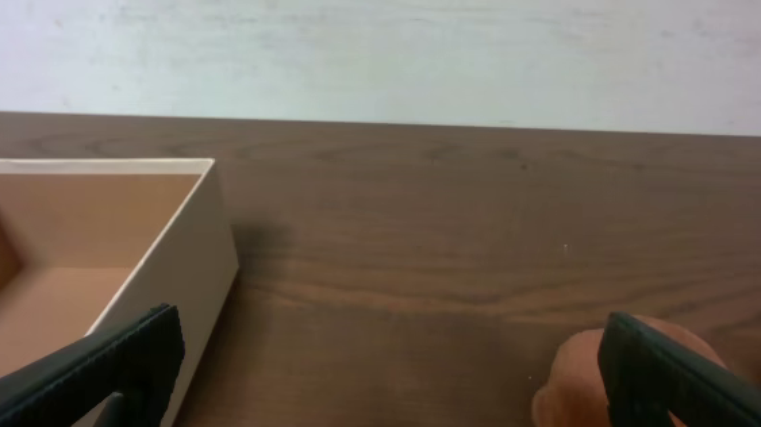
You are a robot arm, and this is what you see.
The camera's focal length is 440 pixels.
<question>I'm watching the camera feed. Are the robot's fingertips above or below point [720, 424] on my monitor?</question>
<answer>Above</answer>
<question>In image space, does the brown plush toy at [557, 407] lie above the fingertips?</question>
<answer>No</answer>
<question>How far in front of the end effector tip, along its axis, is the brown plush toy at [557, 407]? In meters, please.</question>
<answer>Roughly 0.084 meters</answer>
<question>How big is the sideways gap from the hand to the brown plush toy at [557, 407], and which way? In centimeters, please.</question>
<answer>8.8 centimeters right</answer>
